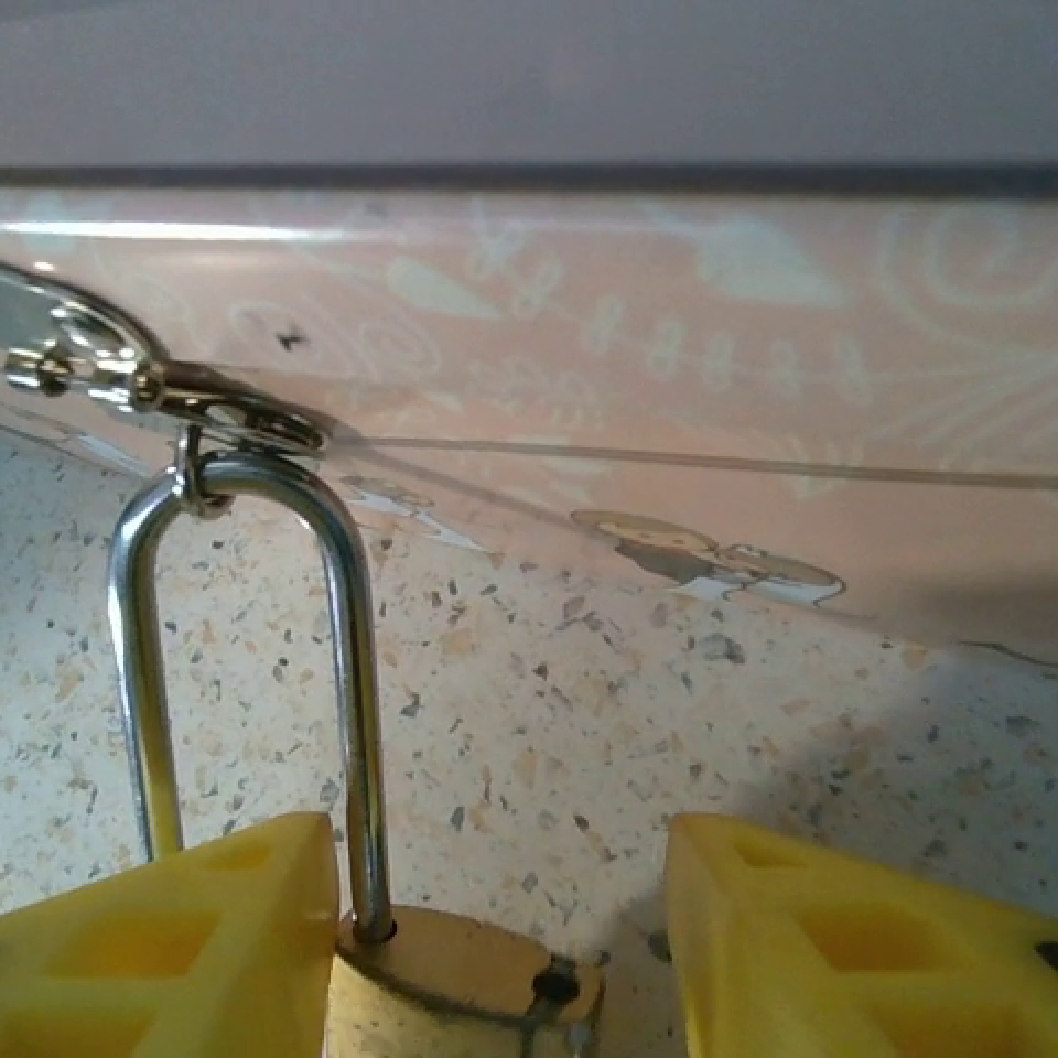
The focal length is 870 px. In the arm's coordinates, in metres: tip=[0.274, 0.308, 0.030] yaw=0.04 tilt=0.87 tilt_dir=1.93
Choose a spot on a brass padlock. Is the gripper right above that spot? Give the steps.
Brass padlock: pixel (455, 988)
Spot straight below the gripper: (558, 857)
Offset right in the image ≈ -0.005 m
Offset up in the image ≈ -0.013 m
Image right, in the arm's axes = (cos(yaw), sin(yaw)) = (cos(0.04), sin(0.04)) = (0.999, 0.040)
Image up, in the arm's axes = (-sin(yaw), cos(yaw)) = (-0.040, 0.999)
Move = offset right × image right + offset up × image up = -0.005 × (0.999, 0.040) + (-0.013) × (-0.040, 0.999) = (-0.004, -0.013) m
Target = tip + move = (0.274, 0.308) + (-0.004, -0.013) = (0.270, 0.295) m
Distance to move = √((-0.004)² + (-0.013)²) = 0.014 m
Lined up (within 0.02 m)? 0.014 < 0.02, so yes
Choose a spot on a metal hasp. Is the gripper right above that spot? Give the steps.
Metal hasp: pixel (27, 327)
Spot straight below the gripper: (558, 857)
Offset right in the image ≈ -0.014 m
Offset up in the image ≈ 0.036 m
Image right, in the arm's axes = (cos(yaw), sin(yaw)) = (cos(0.04), sin(0.04)) = (0.999, 0.040)
Image up, in the arm's axes = (-sin(yaw), cos(yaw)) = (-0.040, 0.999)
Move = offset right × image right + offset up × image up = -0.014 × (0.999, 0.040) + 0.036 × (-0.040, 0.999) = (-0.015, 0.035) m
Target = tip + move = (0.274, 0.308) + (-0.015, 0.035) = (0.259, 0.343) m
Distance to move = √((-0.015)² + 0.035²) = 0.038 m
Lined up (within 0.02 m)? 0.038 ≥ 0.02, so no
